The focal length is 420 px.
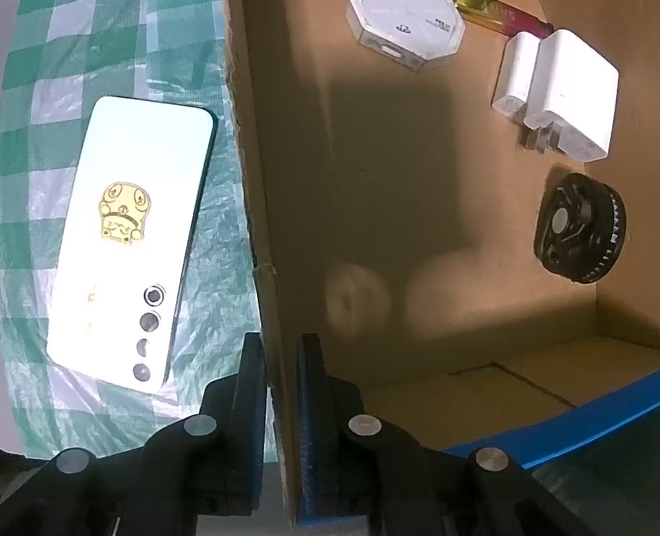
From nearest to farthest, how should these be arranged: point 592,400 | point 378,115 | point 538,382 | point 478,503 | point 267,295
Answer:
point 478,503 < point 267,295 < point 592,400 < point 538,382 < point 378,115

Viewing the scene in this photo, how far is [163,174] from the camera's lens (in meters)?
0.20

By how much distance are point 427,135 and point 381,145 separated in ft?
0.10

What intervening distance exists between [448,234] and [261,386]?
0.16 metres

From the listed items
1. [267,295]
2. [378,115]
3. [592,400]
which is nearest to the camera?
[267,295]

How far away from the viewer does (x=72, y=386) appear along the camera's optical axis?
0.21m

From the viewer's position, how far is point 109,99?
0.20 metres

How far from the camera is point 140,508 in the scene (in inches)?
2.10

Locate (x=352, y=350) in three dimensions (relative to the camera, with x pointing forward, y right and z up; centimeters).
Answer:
(22.4, 1.3, -4.5)

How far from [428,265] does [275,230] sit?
87 millimetres

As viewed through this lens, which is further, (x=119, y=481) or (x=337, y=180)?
(x=337, y=180)

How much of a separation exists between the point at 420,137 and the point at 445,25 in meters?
0.07

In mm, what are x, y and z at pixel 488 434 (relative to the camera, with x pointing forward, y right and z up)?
(149, 65, -67)

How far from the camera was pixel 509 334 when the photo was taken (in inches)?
9.32

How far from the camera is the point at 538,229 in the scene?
0.23 metres

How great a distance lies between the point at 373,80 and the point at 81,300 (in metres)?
0.21

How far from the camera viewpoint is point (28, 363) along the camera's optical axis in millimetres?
202

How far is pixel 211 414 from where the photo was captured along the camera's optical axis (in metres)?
0.09

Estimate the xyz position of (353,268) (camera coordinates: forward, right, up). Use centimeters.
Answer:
(22.2, 1.3, 0.0)

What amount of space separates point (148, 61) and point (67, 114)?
0.06 m

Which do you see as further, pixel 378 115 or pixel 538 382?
pixel 378 115

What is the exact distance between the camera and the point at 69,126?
198mm
